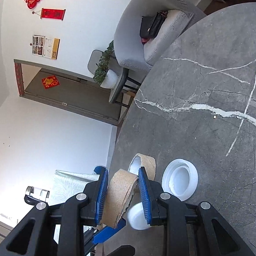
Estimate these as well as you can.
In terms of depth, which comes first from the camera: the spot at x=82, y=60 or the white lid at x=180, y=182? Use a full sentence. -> Of the spot at x=82, y=60 and the white lid at x=180, y=182, the shallower in depth is the white lid at x=180, y=182.
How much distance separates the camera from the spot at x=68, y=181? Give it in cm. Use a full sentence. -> The z-distance from the camera to the spot at x=68, y=181 is 67.4 cm.
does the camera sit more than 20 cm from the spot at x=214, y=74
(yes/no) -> no
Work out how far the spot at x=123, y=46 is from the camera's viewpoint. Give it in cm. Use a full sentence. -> The estimated depth of the spot at x=123, y=46 from the camera is 94.9 cm.
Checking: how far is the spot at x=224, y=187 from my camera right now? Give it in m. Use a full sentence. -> The distance from the camera to the spot at x=224, y=187 is 0.073 m.
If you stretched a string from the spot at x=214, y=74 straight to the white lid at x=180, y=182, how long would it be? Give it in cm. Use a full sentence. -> The Euclidean distance from the spot at x=214, y=74 to the white lid at x=180, y=182 measures 11.4 cm.
